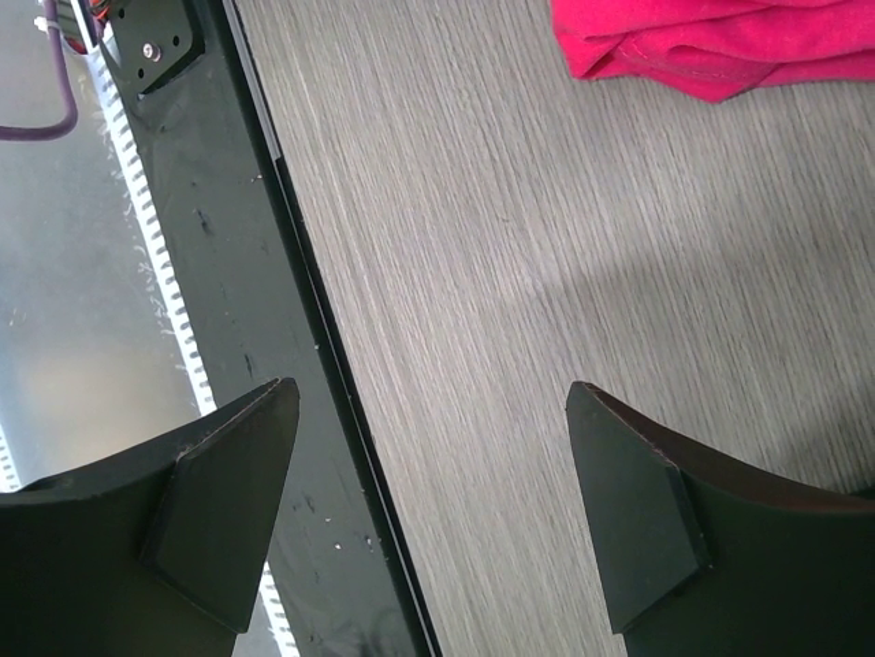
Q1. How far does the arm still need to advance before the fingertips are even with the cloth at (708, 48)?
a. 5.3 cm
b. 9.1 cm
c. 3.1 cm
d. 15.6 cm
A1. b

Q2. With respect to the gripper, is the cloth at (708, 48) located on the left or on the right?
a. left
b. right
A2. b

